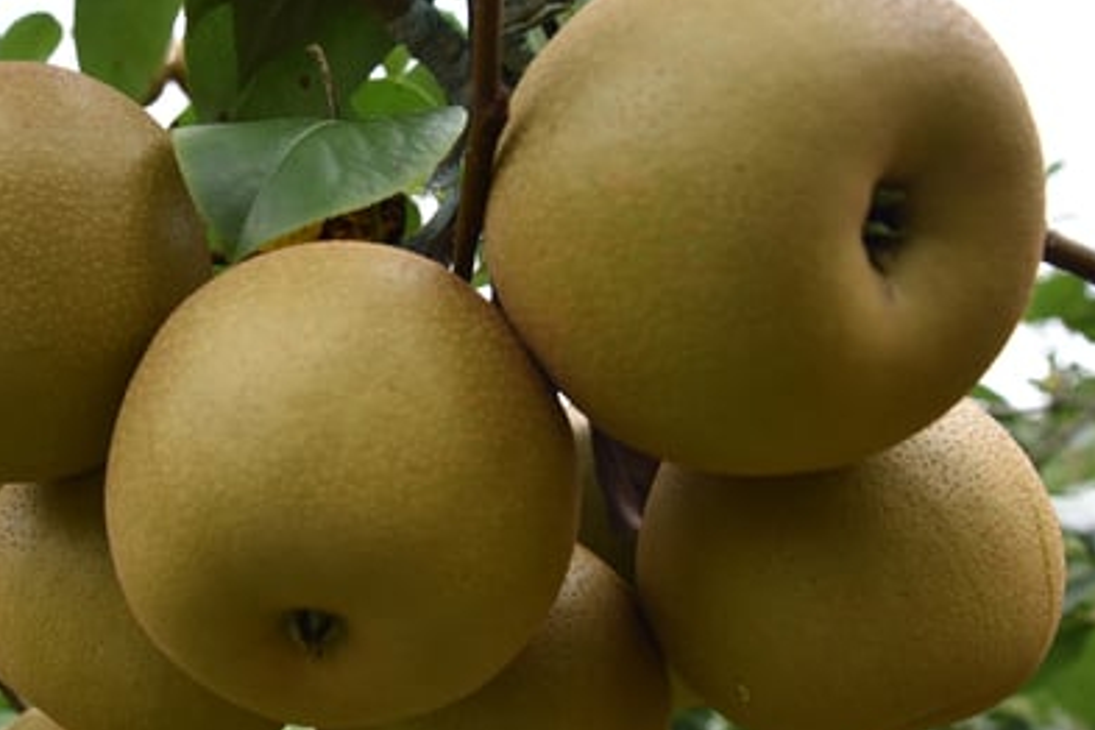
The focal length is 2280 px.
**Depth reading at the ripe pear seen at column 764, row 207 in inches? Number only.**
14.2

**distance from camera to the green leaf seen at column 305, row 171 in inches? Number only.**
16.4

